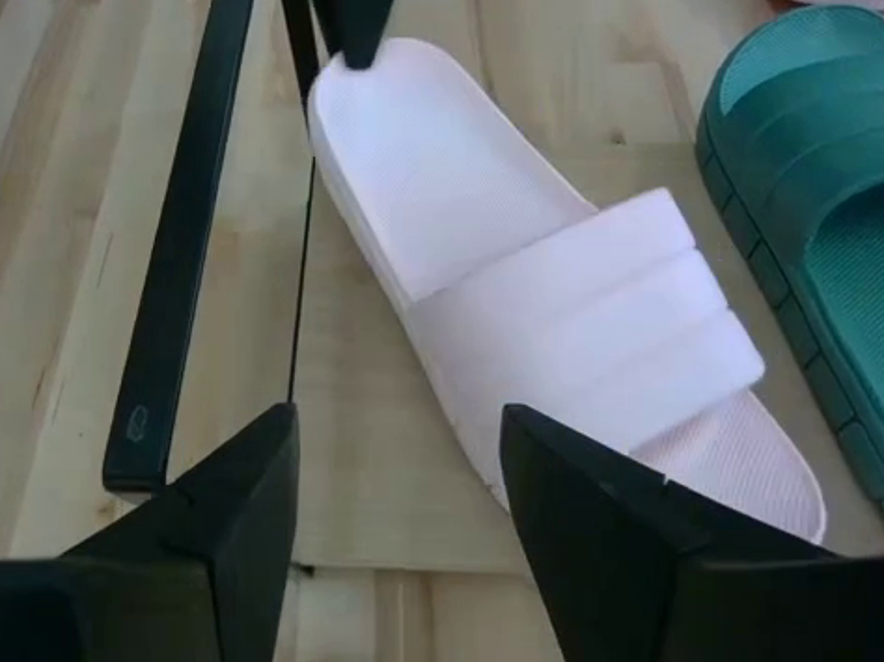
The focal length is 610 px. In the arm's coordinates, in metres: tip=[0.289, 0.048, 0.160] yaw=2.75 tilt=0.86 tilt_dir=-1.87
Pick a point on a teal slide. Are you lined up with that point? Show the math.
Teal slide: at (827, 144)
Where the gripper would land if lowered vertically: (420, 539)
Error right in the picture ≈ 0.147 m
Error up in the picture ≈ 0.120 m
Picture right, in the arm's axes = (cos(yaw), sin(yaw)) = (cos(2.75), sin(2.75)) = (-0.924, 0.382)
Picture up, in the arm's axes = (-sin(yaw), cos(yaw)) = (-0.382, -0.924)
Move = error right × picture right + error up × picture up = 0.147 × (-0.924, 0.382) + 0.120 × (-0.382, -0.924) = (-0.182, -0.055) m
New position = tip + move = (0.289, 0.048) + (-0.182, -0.055) = (0.107, -0.007) m
Length of the move = √((-0.182)² + (-0.055)²) = 0.190 m
Lined up (within 0.02 m)? 0.190 ≥ 0.02, so no
